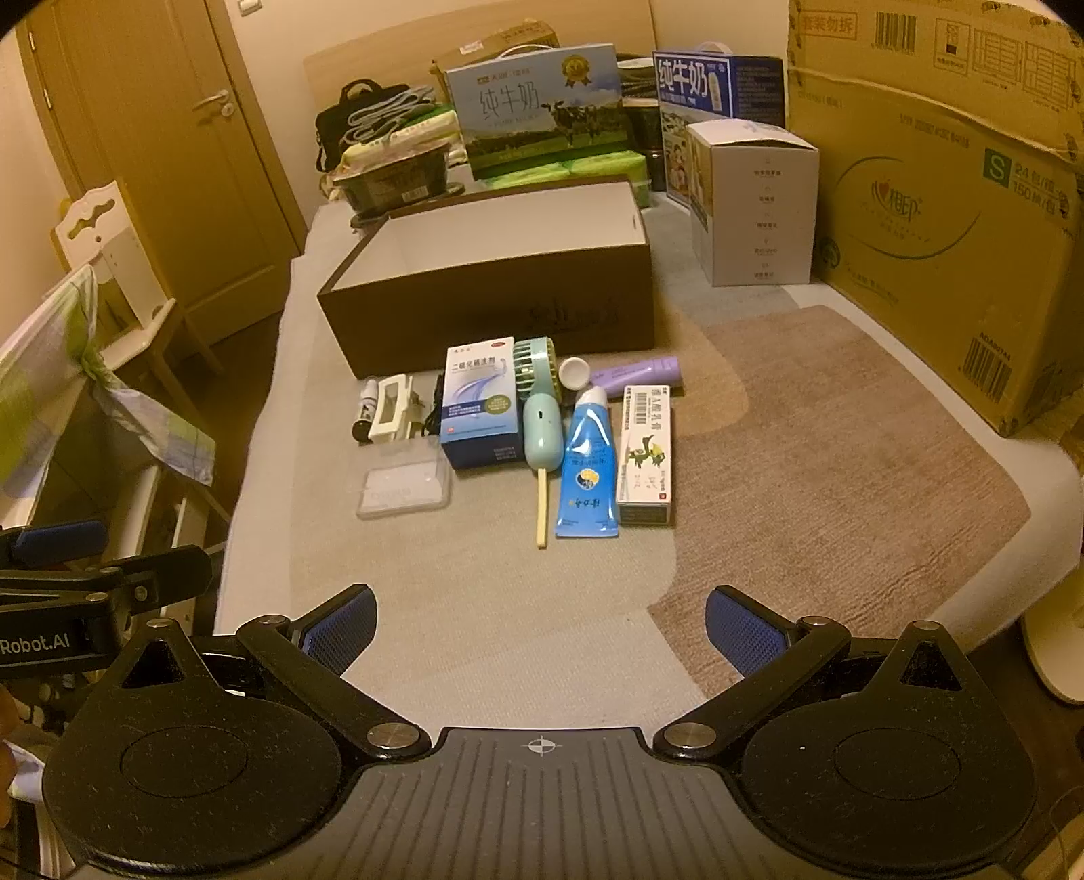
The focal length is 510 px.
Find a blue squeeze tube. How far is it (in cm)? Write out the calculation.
Position in the image: (589, 472)
Edge pixels: (563, 462), (615, 462)
Span in pixels = 615 - 563 = 52 px
Actual span ≈ 4.2 cm
Distance from the camera = focal length * actual span / span in pixels = 510 * 4.2 / 52 = 41.2 cm
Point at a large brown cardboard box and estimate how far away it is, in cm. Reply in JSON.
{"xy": [555, 260], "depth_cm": 43.6}
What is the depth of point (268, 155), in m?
1.464
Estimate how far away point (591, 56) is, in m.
0.606
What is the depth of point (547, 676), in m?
0.304
